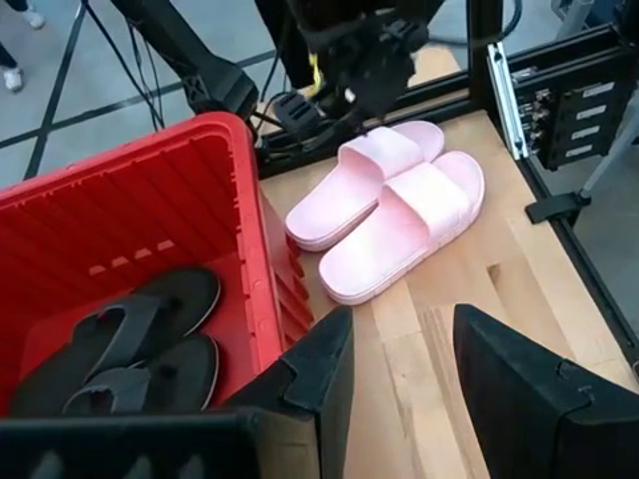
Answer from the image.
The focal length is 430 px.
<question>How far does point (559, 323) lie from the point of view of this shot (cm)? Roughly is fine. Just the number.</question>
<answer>43</answer>
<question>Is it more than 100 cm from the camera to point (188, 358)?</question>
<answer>No.</answer>
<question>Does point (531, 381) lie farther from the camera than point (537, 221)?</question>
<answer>No.</answer>
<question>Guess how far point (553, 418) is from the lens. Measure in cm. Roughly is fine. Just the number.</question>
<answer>6</answer>
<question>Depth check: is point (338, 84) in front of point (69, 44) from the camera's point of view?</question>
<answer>Yes.</answer>
